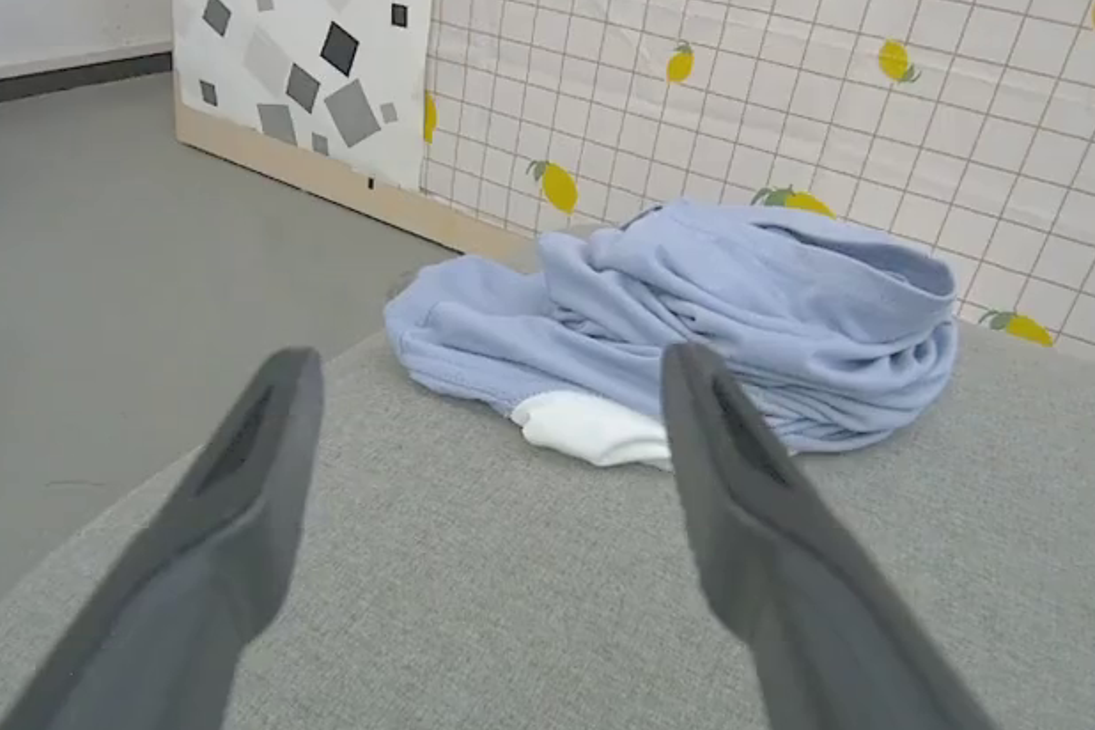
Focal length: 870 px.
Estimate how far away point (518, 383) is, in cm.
37.5
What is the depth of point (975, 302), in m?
0.95
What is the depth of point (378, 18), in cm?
127.1
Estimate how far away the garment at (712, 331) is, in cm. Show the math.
Real size ≈ 23.5 cm
Edge pixels: (401, 363), (958, 307)
Size in pixels = √((958 − 401)² + (363 − 307)²) = 560 px
Depth = focal length × real size ÷ size in pixels = 870 × 23.5 ÷ 560 = 36.5 cm
